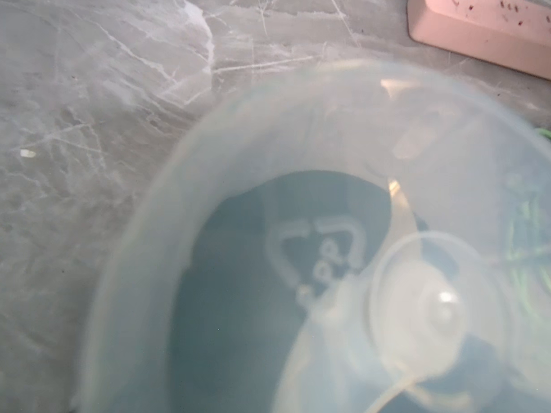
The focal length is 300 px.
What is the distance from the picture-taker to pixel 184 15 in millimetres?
192

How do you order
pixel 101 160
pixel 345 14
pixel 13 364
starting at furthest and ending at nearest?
pixel 345 14 > pixel 101 160 > pixel 13 364

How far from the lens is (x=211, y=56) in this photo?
184 mm

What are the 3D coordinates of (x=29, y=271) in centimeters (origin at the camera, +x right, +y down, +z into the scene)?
(-9.7, 2.4, 14.1)

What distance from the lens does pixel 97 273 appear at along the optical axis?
0.143 m

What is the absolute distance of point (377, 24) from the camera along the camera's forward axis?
21.2 centimetres

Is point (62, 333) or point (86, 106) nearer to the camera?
point (62, 333)

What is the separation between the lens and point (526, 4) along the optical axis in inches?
7.91

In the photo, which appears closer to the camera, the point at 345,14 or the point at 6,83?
the point at 6,83

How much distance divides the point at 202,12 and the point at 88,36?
0.064 m

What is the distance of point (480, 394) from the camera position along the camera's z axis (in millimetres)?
82

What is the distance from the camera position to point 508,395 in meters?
0.069

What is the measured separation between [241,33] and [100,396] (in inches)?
7.36

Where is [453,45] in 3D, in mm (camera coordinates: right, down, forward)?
(136, -115, 205)

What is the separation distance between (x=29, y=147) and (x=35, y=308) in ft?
0.225

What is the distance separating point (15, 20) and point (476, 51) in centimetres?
29.2

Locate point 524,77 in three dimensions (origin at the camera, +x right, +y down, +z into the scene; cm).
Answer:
(20.7, -10.1, 21.6)

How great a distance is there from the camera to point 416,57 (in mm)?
207

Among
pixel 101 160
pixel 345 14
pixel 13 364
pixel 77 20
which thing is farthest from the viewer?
pixel 345 14

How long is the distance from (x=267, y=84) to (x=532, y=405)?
0.174 meters

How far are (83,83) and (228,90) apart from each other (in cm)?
7.1

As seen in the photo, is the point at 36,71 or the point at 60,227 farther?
the point at 36,71

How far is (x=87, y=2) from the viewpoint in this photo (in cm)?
18.6
